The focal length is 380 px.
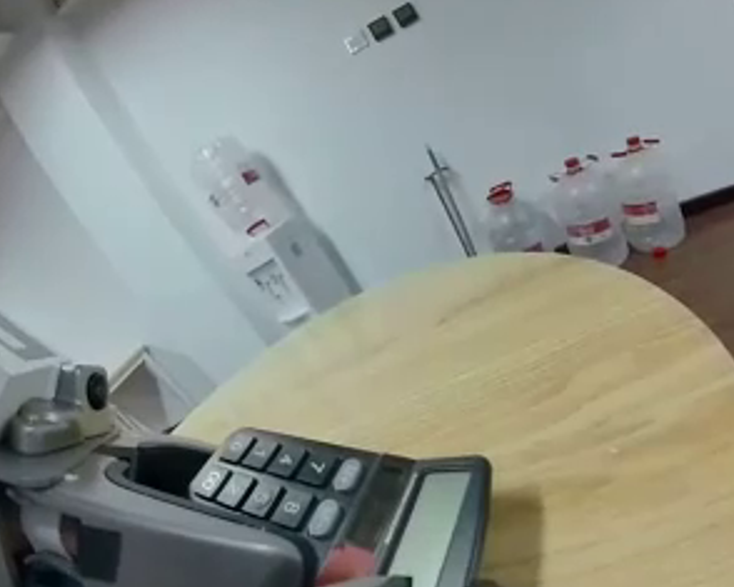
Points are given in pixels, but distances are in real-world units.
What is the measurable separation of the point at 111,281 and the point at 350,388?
2.645 meters

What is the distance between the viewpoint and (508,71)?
61.85 inches

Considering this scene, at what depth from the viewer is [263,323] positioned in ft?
6.766

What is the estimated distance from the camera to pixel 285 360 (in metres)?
0.466

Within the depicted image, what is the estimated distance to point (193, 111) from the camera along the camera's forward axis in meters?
1.864

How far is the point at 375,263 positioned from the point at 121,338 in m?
1.919

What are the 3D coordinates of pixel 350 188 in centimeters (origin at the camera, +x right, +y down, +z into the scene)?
(-8.2, -50.2, 188.1)

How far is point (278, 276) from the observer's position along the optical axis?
1798 millimetres

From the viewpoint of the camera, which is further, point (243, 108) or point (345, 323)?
point (243, 108)

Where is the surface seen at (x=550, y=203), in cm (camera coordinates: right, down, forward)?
(84.4, -46.2, 170.7)

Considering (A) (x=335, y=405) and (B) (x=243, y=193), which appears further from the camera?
(B) (x=243, y=193)

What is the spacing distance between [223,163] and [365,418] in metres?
1.720

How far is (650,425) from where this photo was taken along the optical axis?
0.429 ft

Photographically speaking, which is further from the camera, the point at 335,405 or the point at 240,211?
the point at 240,211

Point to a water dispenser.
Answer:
(255, 243)

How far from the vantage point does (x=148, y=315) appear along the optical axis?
95.98 inches

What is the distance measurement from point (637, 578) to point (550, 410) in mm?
98

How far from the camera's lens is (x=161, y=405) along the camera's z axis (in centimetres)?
281.5
